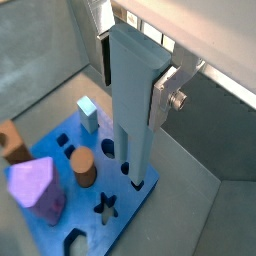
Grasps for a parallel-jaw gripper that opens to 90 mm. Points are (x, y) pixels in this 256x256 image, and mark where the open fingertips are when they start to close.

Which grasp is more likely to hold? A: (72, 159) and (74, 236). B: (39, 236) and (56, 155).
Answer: B

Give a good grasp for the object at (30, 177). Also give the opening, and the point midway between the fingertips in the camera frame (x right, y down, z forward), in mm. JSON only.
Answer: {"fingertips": [[19, 217], [63, 162]], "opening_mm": 78, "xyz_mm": [-121, 67, 230]}

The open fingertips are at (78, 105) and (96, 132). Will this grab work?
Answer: Yes

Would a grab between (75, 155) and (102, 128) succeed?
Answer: No

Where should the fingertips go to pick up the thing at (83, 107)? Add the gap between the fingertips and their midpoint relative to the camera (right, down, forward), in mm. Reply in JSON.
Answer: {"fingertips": [[69, 118], [107, 117]], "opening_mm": 85, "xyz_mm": [-84, -17, 358]}

